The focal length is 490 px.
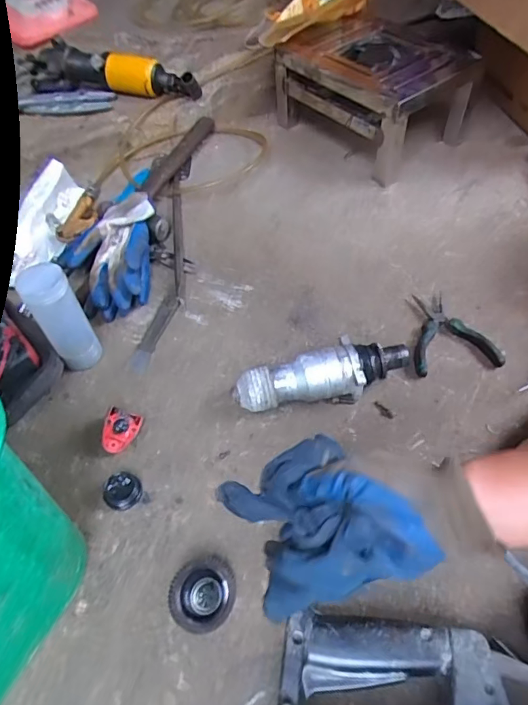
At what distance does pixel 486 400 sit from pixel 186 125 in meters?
0.851

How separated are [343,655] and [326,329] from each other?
0.408 metres

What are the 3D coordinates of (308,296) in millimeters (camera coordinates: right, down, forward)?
(68, -85, 740)

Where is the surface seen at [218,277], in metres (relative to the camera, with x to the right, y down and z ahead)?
(-0.073, -0.121, 0.785)

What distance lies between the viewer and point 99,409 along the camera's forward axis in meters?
0.633

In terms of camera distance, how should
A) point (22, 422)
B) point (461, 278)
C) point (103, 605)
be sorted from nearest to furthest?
point (103, 605)
point (22, 422)
point (461, 278)

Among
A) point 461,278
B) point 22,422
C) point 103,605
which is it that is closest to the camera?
point 103,605

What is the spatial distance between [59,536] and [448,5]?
1.320 meters

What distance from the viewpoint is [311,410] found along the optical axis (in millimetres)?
617

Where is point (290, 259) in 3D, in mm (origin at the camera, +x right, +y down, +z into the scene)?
(43, -151, 788)

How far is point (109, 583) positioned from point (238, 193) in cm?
70.6

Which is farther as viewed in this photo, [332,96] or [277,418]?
[332,96]

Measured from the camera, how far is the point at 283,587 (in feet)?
1.202

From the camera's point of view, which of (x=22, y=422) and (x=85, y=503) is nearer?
(x=85, y=503)

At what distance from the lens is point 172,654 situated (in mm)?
462

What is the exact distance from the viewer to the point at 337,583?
0.343 metres

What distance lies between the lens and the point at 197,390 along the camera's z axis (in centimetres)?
65.7

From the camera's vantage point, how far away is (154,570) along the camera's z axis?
510mm

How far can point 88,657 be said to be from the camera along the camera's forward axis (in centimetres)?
46.5

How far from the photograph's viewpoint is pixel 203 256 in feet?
2.681

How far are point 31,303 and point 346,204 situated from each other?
56.1 cm

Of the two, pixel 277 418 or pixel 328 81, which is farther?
pixel 328 81

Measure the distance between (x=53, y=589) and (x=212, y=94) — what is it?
1.045 meters
